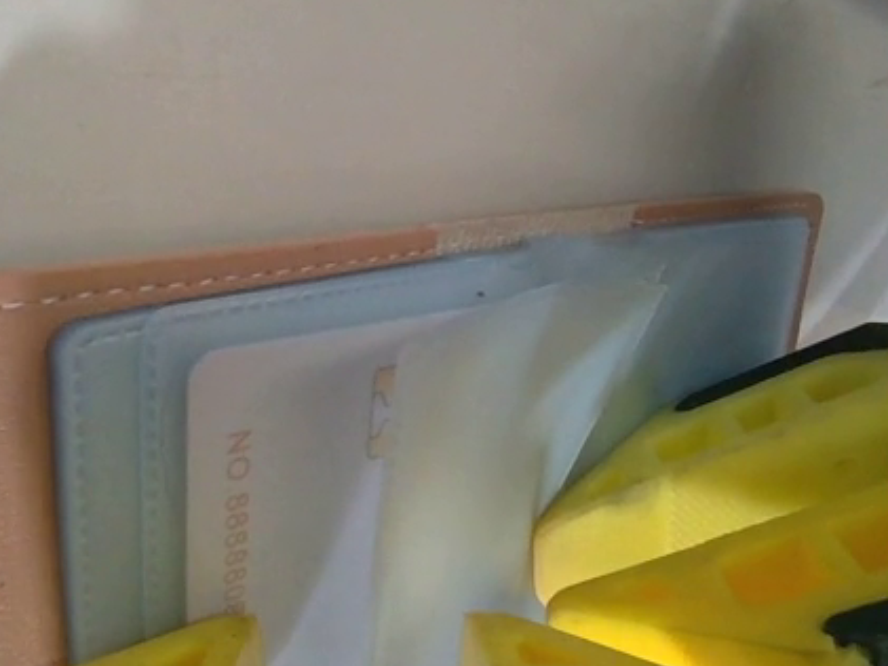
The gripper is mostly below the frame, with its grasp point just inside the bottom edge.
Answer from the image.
Getting the TCP in line with the white credit card at 287,416 takes 8mm to the left and 25mm up.
To be level with the white credit card at 287,416, the gripper must still advance 10mm.
